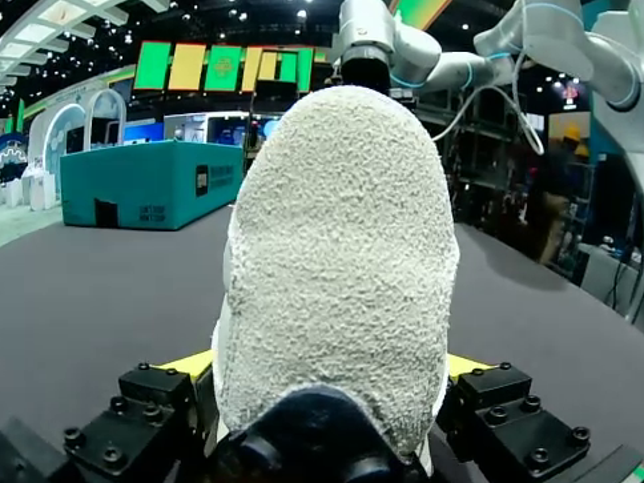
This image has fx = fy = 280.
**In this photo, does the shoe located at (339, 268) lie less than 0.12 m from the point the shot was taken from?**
Yes.

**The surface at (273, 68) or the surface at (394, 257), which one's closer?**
The surface at (394, 257).

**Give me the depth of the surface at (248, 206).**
Approx. 0.067 m.

